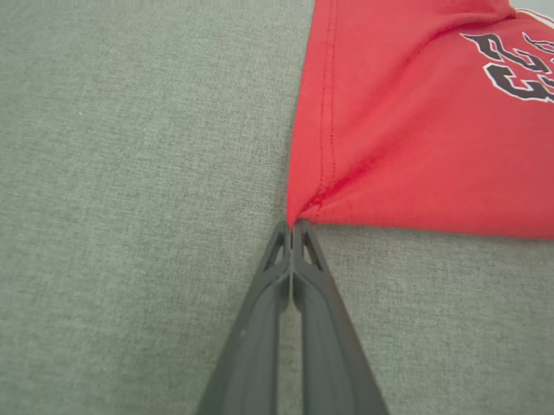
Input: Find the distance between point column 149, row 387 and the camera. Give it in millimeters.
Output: About 96 mm
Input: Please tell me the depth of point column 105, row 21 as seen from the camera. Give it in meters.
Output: About 0.167 m
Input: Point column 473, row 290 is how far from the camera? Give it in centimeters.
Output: About 11.8 cm
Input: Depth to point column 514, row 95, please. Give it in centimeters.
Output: About 17.1 cm
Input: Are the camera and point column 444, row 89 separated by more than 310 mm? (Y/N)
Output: N
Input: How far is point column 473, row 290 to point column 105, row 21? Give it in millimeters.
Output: About 246 mm
